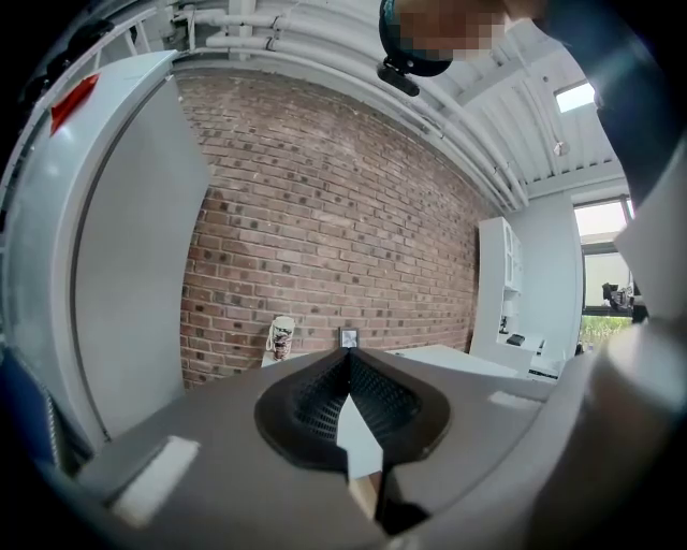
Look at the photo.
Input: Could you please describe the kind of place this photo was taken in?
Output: It appears to be an indoor room with a brick wall, a pale ceiling with exposed pipes, and a window on the right.
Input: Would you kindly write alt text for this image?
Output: Fisheye view from a gripper-mounted camera, with dark gripper parts in the foreground and a room beyond.
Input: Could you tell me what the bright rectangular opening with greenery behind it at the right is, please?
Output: It is a window looking outdoors.
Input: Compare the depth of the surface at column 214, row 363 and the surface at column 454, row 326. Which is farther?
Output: the surface at column 454, row 326
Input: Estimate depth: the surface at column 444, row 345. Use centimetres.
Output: ~112.8 cm
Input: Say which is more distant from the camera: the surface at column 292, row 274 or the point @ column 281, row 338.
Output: the surface at column 292, row 274
